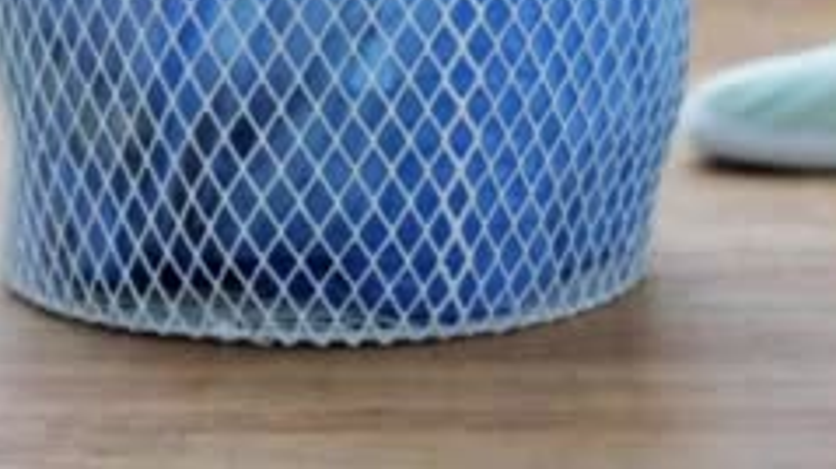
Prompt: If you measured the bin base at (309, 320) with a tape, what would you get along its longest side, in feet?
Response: 0.7 feet

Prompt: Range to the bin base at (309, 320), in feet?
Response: 4.9 feet

